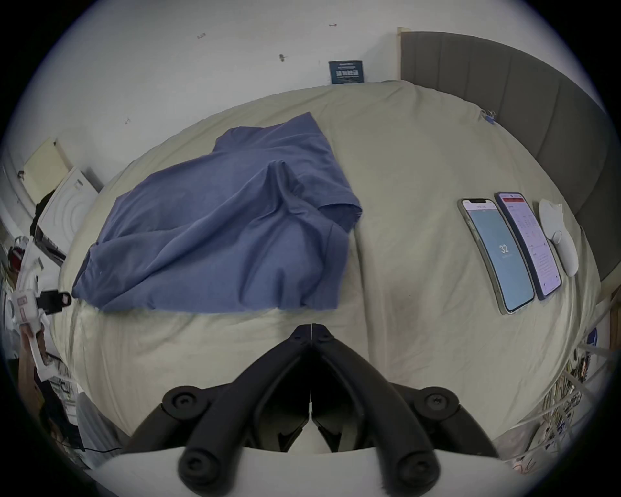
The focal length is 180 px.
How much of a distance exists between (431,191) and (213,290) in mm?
271

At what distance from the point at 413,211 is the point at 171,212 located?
343mm

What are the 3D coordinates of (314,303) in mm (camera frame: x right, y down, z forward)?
(3, 45, 148)

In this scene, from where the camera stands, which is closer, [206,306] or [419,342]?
[419,342]

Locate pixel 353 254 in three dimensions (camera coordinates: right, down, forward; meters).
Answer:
(0.039, 0.005, 0.166)

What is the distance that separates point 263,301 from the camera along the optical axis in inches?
5.97

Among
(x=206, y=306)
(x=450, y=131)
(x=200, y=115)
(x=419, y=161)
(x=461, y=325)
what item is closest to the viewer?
(x=461, y=325)

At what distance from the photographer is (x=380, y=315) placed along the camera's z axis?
134 mm

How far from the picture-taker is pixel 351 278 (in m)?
0.155

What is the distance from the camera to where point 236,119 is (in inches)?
17.57

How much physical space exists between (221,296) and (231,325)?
0.029 metres

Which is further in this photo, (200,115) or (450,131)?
(200,115)

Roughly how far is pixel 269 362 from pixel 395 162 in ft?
0.880

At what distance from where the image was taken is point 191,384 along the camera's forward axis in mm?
118

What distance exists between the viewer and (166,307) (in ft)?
0.509

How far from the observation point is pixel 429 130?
0.260m

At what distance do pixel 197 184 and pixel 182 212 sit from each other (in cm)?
6.0

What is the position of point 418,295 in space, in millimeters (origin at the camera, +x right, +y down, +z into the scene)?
(93, 40, 137)

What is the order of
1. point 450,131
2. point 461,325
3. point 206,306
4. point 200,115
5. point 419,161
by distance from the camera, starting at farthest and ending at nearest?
point 200,115 > point 450,131 > point 419,161 > point 206,306 > point 461,325

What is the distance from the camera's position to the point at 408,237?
16.5 cm

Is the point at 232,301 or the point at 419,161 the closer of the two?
the point at 232,301

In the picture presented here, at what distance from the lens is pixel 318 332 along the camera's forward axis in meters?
0.093

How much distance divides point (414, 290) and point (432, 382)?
0.081m
